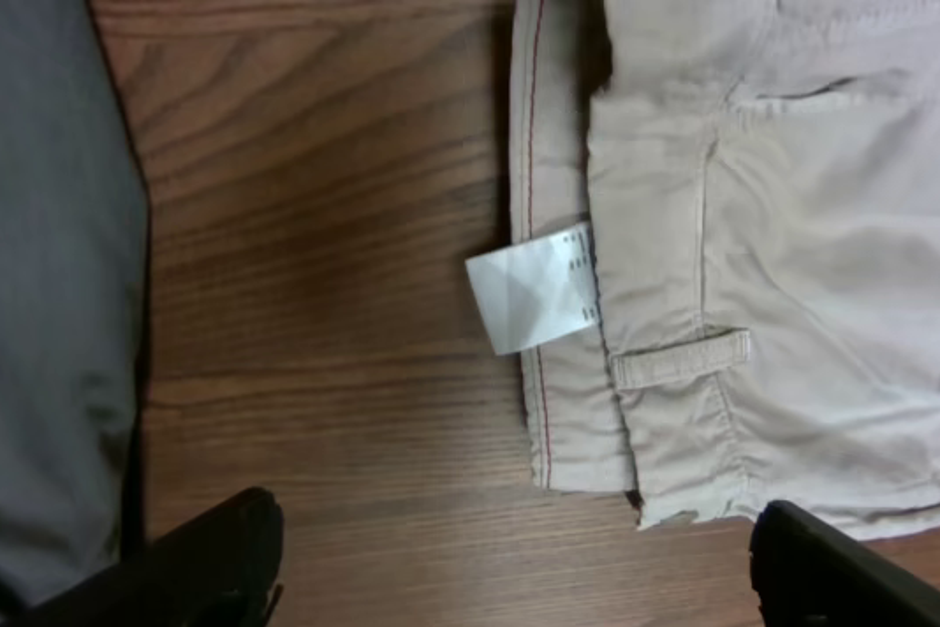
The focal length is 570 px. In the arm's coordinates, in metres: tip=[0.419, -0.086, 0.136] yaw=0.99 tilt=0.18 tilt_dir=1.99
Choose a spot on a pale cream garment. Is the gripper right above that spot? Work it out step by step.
Pale cream garment: pixel (838, 140)
Where the gripper would land: (487, 311)
Error right in the picture ≈ 0.126 m
Error up in the picture ≈ 0.061 m
Picture right, in the arm's axes = (cos(yaw), sin(yaw)) = (cos(0.99), sin(0.99)) = (0.549, 0.836)
Picture up, in the arm's axes = (-sin(yaw), cos(yaw)) = (-0.836, 0.549)
Move = error right × picture right + error up × picture up = 0.126 × (0.549, 0.836) + 0.061 × (-0.836, 0.549) = (0.018, 0.139) m
New position = tip + move = (0.419, -0.086) + (0.018, 0.139) = (0.437, 0.053) m
Length of the move = √(0.018² + 0.139²) = 0.140 m
Lined up (within 0.02 m)? 0.140 ≥ 0.02, so no
